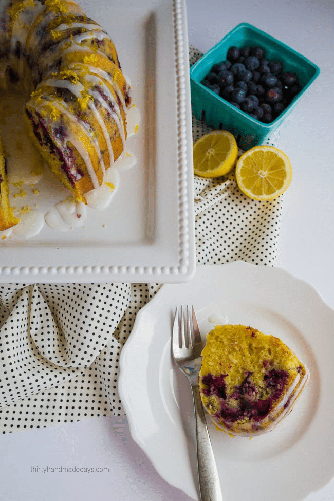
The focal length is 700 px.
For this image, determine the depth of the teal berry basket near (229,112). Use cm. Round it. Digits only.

72

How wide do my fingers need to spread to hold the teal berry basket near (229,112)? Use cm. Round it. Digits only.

11

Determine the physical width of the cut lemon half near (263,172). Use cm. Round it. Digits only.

6

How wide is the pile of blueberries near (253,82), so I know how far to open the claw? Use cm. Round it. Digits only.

9

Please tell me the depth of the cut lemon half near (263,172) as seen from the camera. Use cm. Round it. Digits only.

73

